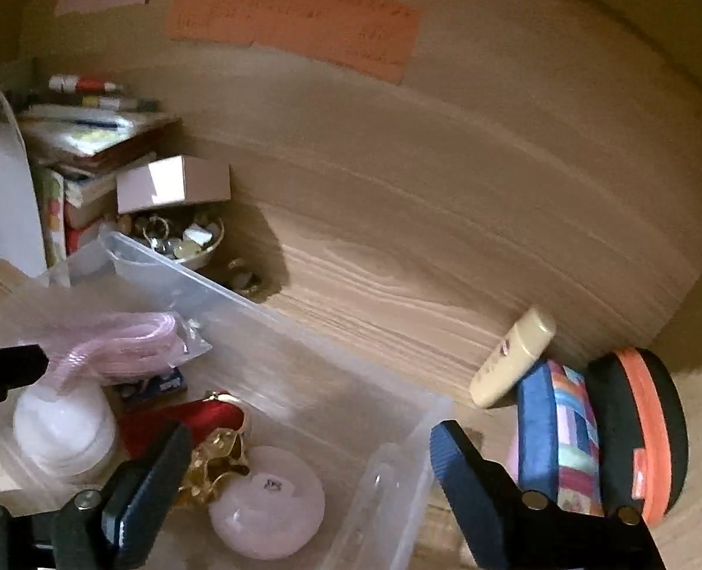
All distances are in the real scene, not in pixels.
Point [232, 467] and point [401, 47] are 0.279 m apart.
Between point [148, 539] and point [401, 47], the nearer to the camera turns out to be point [148, 539].
Between point [232, 467] and point [400, 194], the greater distance from the camera belongs to point [400, 194].
